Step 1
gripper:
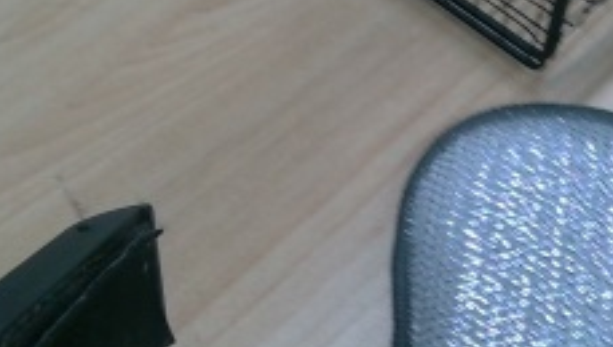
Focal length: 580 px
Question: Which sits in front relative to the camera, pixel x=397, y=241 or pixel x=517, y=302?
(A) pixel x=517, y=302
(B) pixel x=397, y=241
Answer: (A) pixel x=517, y=302

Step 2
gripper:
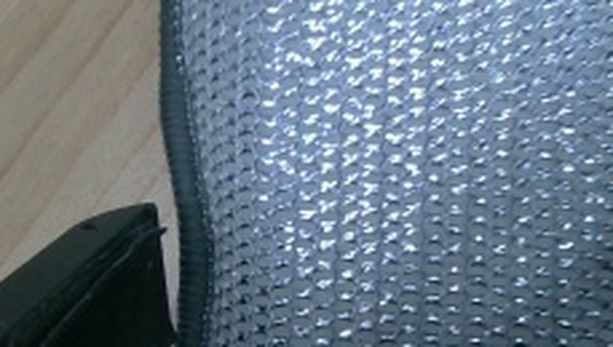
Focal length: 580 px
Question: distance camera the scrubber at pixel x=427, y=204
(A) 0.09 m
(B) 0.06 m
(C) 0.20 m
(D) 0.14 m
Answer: (A) 0.09 m

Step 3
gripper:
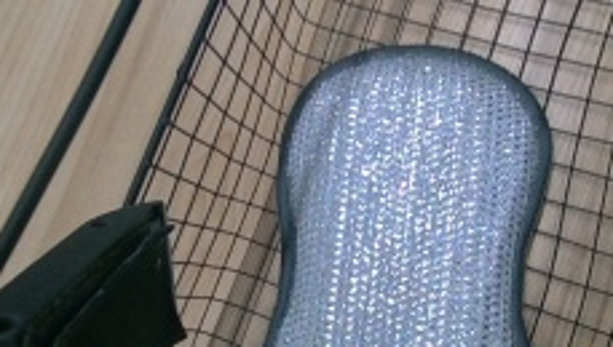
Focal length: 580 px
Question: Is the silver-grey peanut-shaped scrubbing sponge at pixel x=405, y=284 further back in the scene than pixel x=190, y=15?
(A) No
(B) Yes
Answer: (A) No

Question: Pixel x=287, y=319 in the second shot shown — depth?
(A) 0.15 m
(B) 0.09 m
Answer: (B) 0.09 m

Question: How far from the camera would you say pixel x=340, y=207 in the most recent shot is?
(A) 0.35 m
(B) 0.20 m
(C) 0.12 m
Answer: (B) 0.20 m

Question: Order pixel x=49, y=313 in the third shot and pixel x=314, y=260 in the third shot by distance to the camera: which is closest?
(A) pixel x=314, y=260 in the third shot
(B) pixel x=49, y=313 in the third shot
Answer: (B) pixel x=49, y=313 in the third shot

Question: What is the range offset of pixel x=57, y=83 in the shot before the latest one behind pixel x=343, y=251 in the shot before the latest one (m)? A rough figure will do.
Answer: 0.03 m.

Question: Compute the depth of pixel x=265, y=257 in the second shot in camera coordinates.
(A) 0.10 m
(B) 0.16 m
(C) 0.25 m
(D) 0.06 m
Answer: (A) 0.10 m

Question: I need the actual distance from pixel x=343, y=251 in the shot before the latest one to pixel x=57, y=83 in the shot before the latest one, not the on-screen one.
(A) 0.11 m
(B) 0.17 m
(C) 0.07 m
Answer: (C) 0.07 m

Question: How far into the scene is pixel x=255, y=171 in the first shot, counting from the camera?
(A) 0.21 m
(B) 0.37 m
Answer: (A) 0.21 m

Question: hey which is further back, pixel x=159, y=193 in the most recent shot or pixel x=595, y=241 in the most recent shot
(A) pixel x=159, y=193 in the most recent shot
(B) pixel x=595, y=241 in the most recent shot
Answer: (A) pixel x=159, y=193 in the most recent shot

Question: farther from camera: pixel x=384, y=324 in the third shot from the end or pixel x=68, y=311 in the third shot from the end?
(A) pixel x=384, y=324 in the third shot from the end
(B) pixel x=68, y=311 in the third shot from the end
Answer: (A) pixel x=384, y=324 in the third shot from the end

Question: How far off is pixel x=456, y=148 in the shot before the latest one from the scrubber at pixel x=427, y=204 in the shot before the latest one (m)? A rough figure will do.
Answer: 0.01 m.

